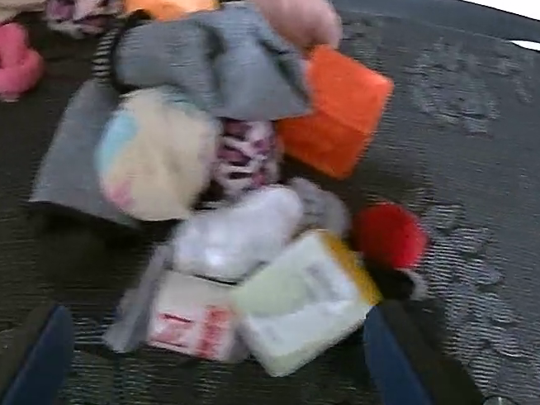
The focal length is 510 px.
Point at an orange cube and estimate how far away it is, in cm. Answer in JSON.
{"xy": [333, 114], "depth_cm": 27.9}
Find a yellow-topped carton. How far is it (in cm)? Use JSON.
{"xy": [304, 300], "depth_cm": 20.4}
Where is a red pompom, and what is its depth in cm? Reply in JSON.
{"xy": [389, 237], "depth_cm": 26.6}
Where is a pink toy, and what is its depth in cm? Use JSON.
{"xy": [2, 63], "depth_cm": 30.6}
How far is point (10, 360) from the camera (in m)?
0.09
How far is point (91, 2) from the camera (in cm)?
33.3
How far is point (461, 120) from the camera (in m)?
0.36
